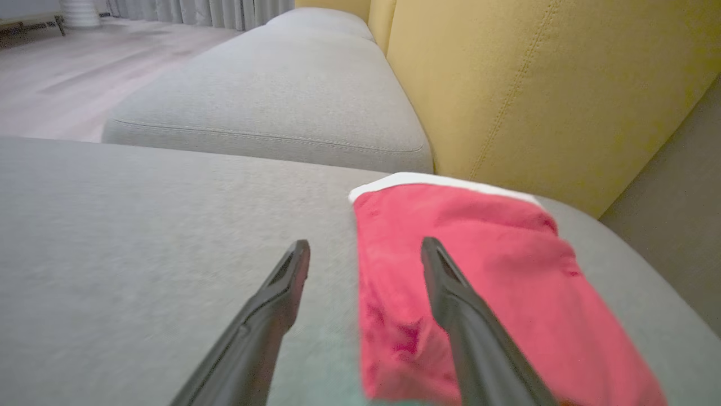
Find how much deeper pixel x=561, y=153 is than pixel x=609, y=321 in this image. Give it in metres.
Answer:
0.238 m.
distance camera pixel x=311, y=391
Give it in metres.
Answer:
0.127 m.
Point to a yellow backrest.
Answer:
x=535, y=84
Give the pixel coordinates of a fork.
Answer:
Can't see any fork.
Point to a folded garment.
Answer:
x=507, y=248
